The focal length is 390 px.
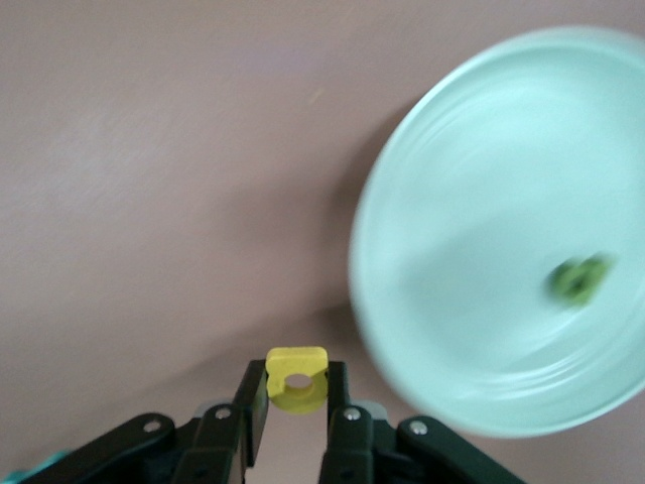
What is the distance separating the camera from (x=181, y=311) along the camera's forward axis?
199 mm

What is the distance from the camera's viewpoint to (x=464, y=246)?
206mm

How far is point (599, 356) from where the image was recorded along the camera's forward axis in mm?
224

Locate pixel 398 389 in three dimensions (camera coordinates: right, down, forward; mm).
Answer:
(42, 83, 221)

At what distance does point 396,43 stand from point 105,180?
0.156m

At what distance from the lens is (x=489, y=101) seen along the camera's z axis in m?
0.191

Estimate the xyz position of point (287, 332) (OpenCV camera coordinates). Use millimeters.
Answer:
(-20, 47, 208)

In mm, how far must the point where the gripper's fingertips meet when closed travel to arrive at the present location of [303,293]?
53

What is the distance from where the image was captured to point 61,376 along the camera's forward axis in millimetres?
197

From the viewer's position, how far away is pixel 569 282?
0.216 m

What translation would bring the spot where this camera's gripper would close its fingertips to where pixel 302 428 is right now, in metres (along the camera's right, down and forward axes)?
(-0.002, 0.044, 0.054)

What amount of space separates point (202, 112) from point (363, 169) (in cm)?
8.3

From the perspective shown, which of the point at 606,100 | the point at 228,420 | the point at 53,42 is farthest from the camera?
the point at 606,100

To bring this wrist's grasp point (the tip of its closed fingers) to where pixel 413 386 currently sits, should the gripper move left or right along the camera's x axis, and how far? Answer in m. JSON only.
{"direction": "right", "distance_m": 0.056}

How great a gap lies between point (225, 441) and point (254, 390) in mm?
29

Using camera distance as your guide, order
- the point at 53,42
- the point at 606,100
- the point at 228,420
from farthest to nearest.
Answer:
the point at 606,100 → the point at 53,42 → the point at 228,420

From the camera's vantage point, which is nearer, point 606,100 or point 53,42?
point 53,42

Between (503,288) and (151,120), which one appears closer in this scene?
(151,120)

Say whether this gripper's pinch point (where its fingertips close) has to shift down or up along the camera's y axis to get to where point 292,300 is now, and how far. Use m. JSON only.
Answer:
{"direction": "up", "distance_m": 0.030}

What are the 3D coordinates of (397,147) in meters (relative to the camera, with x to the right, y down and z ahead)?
(0.033, -0.043, 0.176)

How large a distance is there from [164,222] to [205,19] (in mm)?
97

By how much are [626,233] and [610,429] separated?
128 millimetres

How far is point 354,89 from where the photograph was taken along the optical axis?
192 millimetres

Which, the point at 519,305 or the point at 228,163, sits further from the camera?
the point at 519,305

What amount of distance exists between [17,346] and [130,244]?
7.6 centimetres

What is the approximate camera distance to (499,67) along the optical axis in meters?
0.181

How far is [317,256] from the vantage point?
20.3 centimetres
